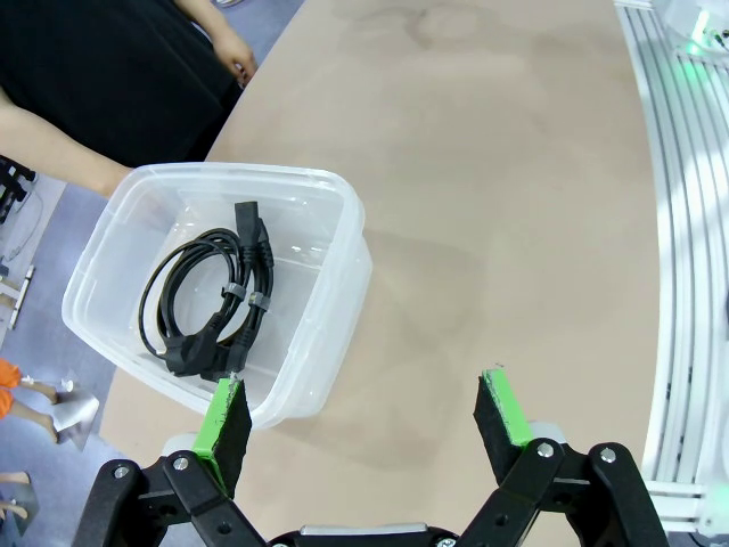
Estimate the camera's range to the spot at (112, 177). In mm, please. 591
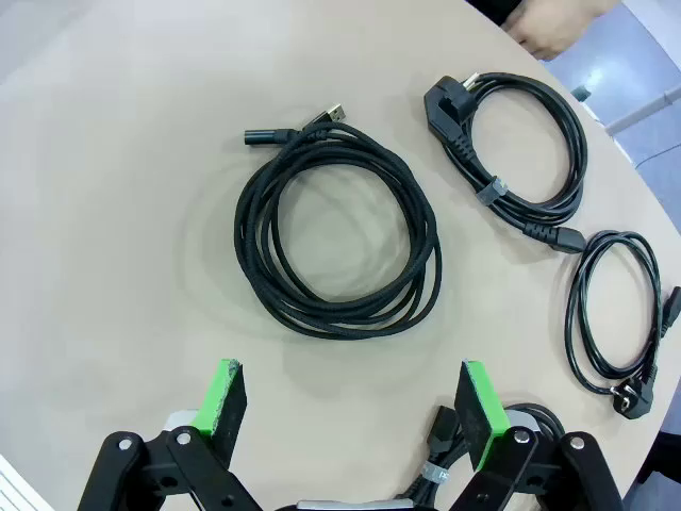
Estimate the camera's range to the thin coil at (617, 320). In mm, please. 295
